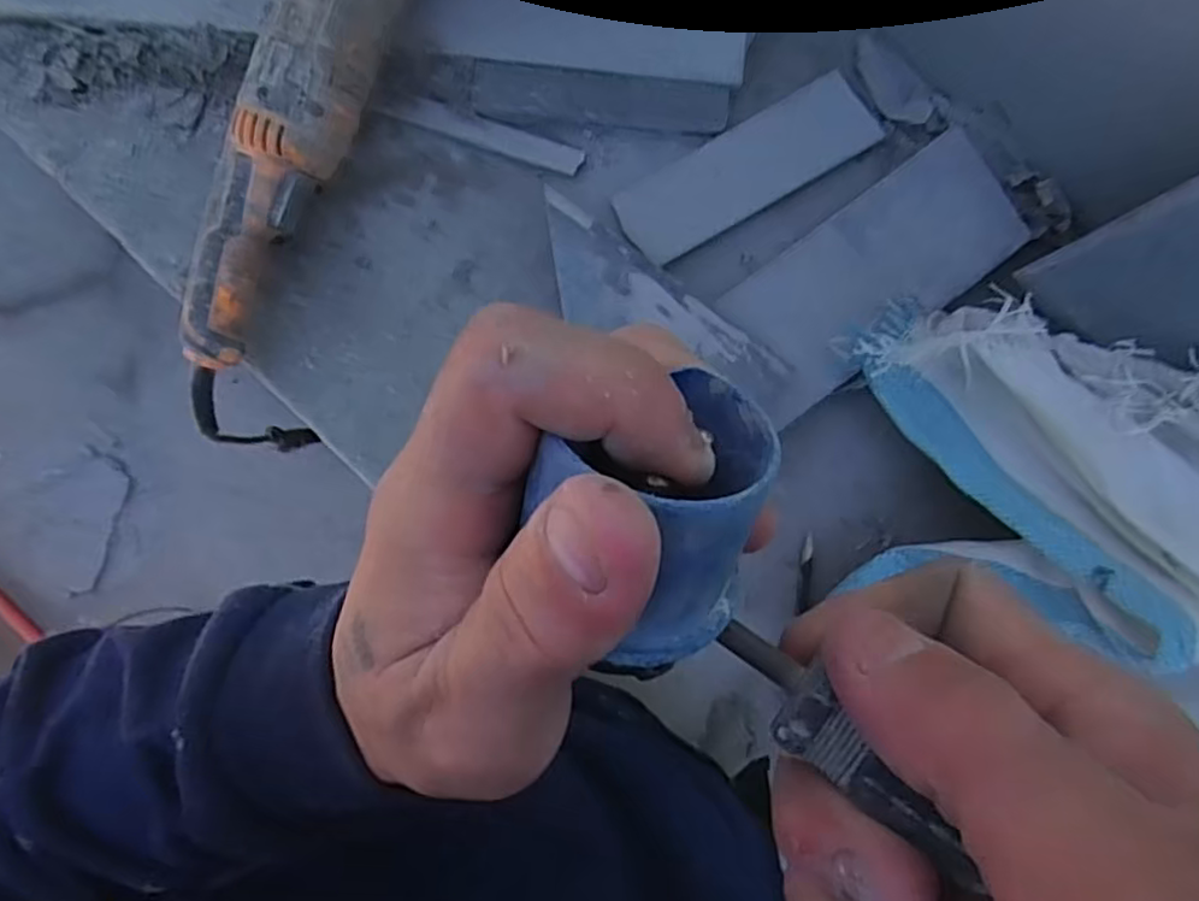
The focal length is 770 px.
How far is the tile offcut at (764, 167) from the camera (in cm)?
51.5
